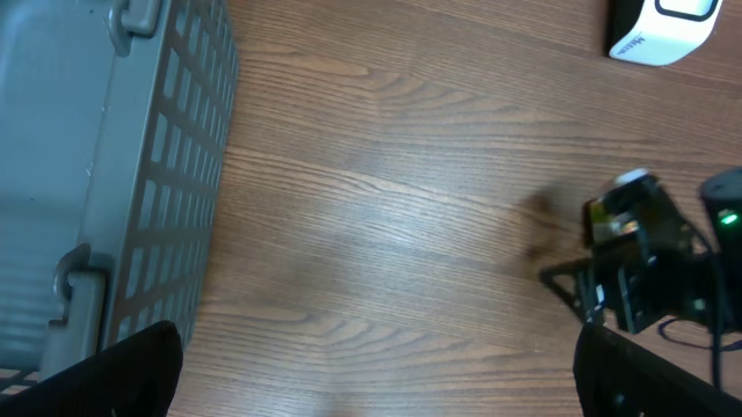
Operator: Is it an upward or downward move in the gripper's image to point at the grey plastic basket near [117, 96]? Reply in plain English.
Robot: In the camera picture, the jaws need to travel toward the grey plastic basket by going up.
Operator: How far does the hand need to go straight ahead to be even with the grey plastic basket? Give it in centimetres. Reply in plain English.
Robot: In the pointing direction, the distance still to close between the jaws and the grey plastic basket is 10.6 centimeters.
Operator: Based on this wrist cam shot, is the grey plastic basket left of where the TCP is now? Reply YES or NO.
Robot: YES.
